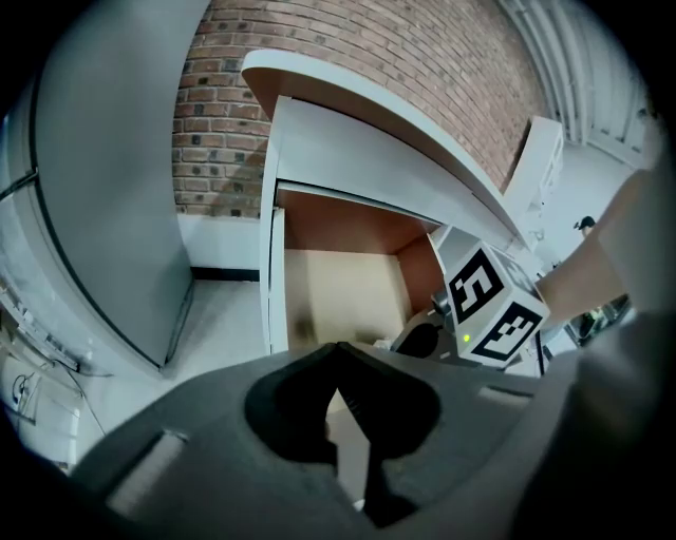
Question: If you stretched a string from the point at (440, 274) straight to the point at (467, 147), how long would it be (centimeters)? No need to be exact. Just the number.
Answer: 106

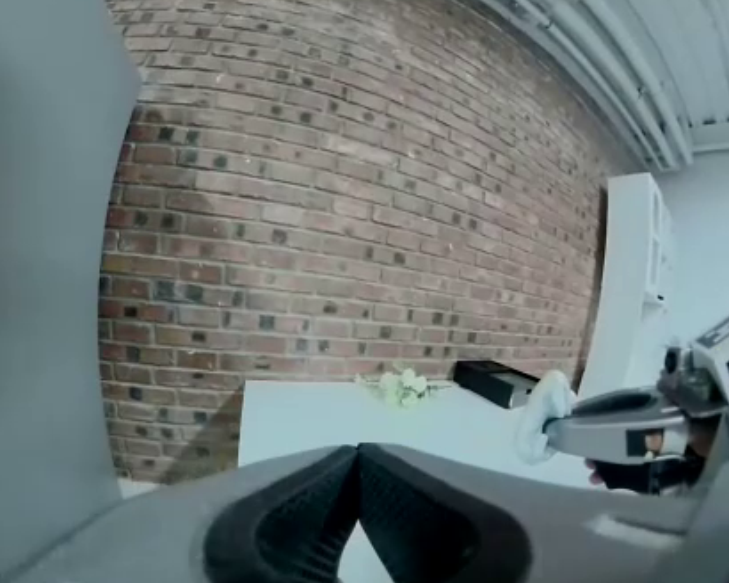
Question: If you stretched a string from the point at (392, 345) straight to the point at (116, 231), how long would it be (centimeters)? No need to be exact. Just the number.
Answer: 86

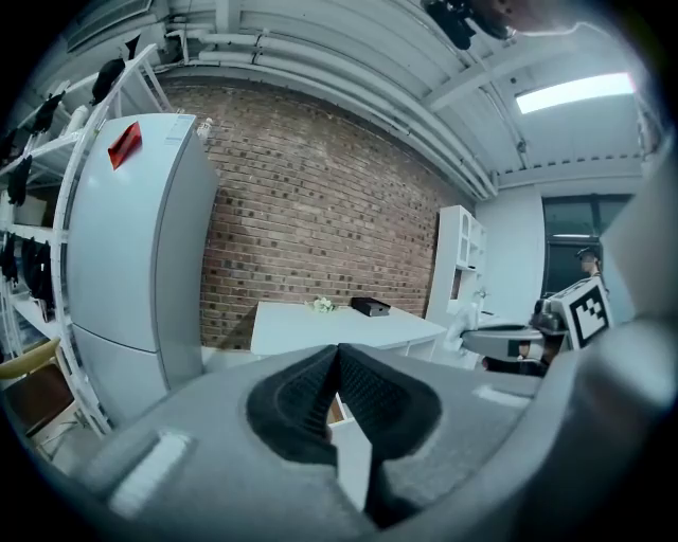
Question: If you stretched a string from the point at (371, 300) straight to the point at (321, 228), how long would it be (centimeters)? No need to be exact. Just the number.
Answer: 72

